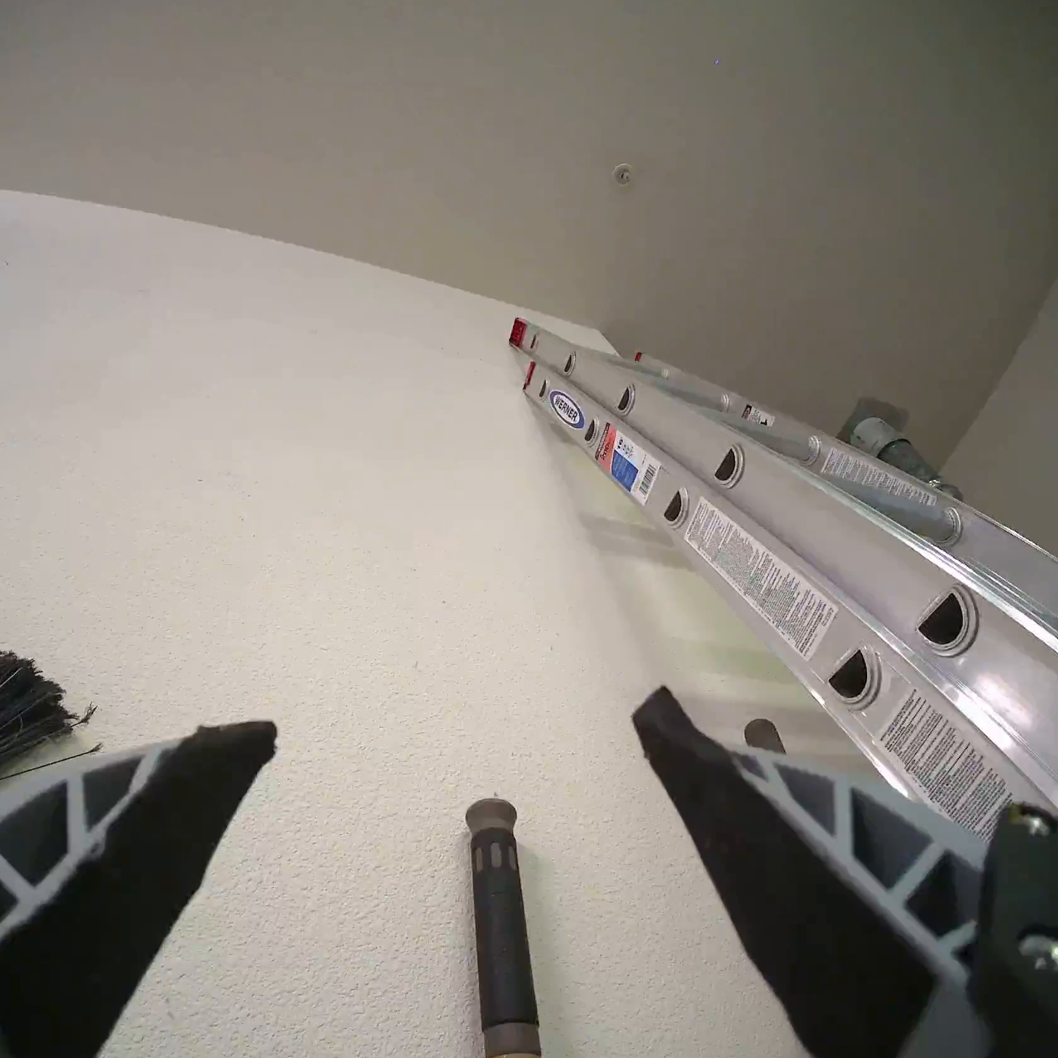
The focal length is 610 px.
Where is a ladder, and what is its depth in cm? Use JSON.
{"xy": [982, 670], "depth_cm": 33.6}
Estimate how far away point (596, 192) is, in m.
1.81
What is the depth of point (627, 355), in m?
2.17
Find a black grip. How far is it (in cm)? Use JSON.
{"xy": [494, 861], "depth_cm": 43.4}
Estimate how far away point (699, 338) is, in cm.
213.4
